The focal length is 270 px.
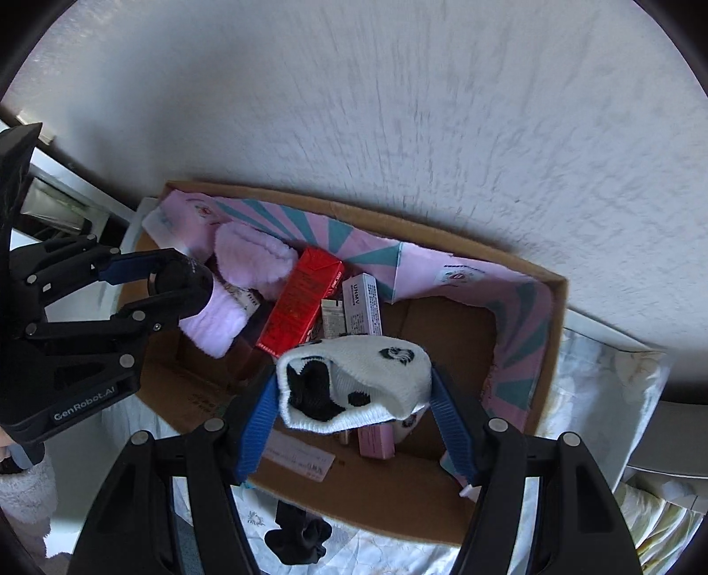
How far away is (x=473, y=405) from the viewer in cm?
8.2

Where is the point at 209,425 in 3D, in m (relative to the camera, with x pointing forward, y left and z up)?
(0.070, 0.045, -0.041)

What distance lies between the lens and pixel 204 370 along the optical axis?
0.286m

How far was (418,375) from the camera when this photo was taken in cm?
10.7

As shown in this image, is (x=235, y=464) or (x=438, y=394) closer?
(x=235, y=464)

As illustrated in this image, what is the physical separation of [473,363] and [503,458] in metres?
0.182

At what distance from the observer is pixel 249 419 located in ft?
0.251

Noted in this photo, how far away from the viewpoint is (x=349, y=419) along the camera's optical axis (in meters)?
0.100

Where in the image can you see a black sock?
[301,538]

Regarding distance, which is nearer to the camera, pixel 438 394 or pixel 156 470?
pixel 156 470

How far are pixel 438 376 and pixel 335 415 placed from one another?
0.146 feet

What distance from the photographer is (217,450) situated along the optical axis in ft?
0.207

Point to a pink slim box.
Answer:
(376, 438)

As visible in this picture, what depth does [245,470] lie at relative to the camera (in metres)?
0.064

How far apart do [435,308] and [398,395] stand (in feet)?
0.524

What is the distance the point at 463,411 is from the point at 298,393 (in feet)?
0.215

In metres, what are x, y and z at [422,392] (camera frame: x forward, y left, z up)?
(0.103, -0.028, -0.040)

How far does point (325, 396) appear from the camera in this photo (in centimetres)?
10.6
